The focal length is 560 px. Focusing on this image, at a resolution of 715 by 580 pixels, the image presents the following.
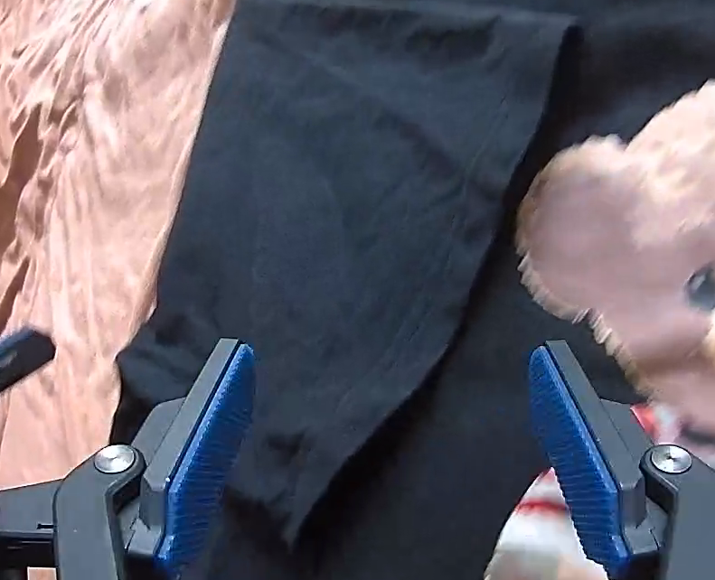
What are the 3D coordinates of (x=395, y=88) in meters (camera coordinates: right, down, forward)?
(0.013, -0.072, 0.197)

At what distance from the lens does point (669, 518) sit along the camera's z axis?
0.211ft

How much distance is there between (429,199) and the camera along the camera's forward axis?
0.572ft

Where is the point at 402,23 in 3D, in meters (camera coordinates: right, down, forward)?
(0.017, -0.101, 0.200)

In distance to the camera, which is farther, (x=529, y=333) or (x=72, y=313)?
(x=72, y=313)

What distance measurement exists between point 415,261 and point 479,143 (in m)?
0.041

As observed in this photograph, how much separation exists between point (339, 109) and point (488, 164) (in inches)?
2.98

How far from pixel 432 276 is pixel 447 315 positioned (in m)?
0.013

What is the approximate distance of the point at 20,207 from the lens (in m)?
0.512

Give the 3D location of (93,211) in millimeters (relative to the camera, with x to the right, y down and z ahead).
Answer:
(-192, -51, 381)

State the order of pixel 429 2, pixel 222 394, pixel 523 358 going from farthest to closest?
pixel 429 2, pixel 523 358, pixel 222 394

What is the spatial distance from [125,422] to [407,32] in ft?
0.703

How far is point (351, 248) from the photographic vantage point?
190 mm

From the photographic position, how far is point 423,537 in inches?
5.64

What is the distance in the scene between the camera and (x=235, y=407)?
0.106 m

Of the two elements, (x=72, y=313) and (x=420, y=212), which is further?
(x=72, y=313)

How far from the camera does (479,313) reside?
156 mm

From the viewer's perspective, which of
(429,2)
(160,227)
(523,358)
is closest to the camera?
(523,358)

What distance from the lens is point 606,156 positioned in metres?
0.142

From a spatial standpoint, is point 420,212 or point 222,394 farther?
point 420,212

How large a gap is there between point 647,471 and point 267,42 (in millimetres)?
254

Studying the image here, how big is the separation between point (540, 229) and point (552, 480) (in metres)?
0.067

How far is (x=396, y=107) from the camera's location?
0.638 ft
